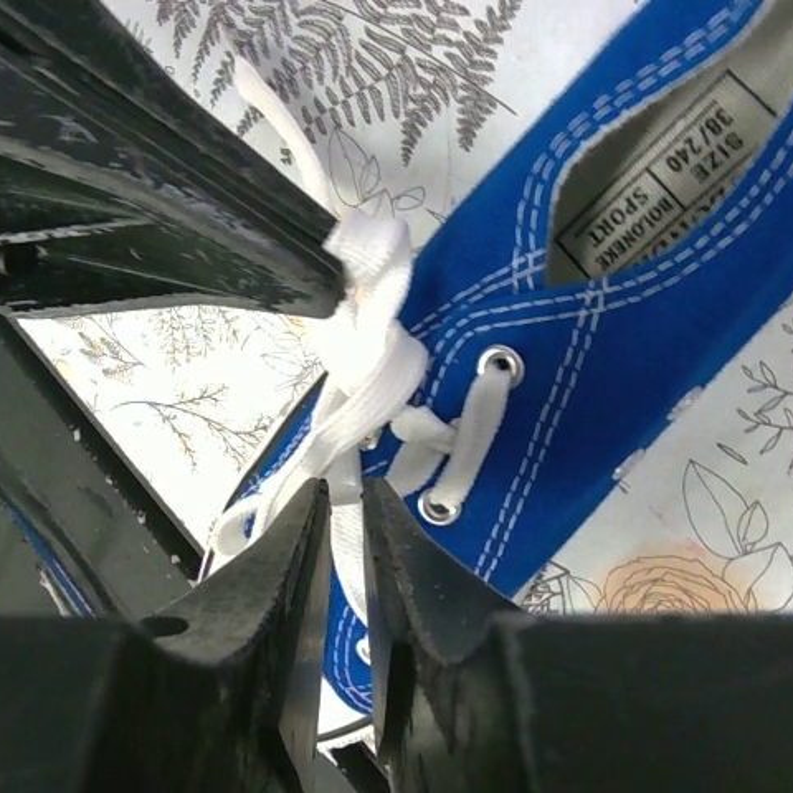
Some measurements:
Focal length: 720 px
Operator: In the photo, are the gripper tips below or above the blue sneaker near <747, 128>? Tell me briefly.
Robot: The gripper tips appear below the blue sneaker near <747, 128> in the photo.
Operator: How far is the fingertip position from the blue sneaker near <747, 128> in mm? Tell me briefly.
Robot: 114 millimeters, roughly.
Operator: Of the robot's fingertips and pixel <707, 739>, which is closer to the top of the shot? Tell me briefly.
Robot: The robot's fingertips are nearer the top of the shot than pixel <707, 739>.
